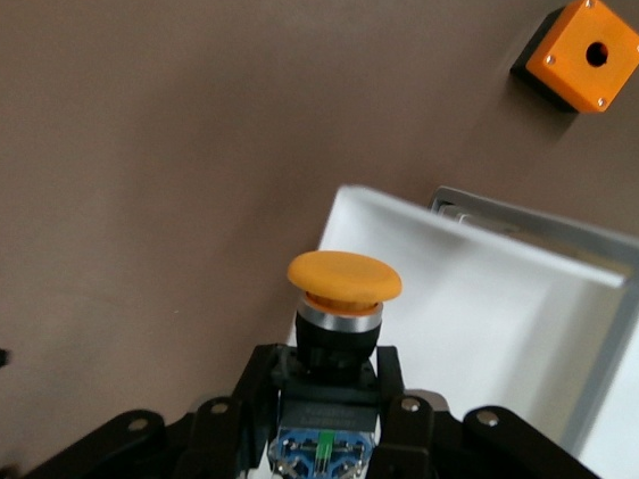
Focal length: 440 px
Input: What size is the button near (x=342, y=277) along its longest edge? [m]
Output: Probably 0.040 m.
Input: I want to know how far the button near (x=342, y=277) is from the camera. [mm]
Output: Looks like 152 mm.
